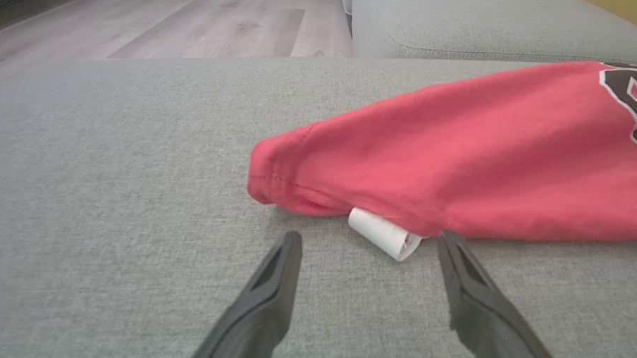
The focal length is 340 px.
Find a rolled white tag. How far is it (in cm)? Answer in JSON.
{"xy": [385, 232], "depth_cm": 14.1}
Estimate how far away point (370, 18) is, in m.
0.733
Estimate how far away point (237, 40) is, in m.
1.551
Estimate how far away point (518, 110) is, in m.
0.179
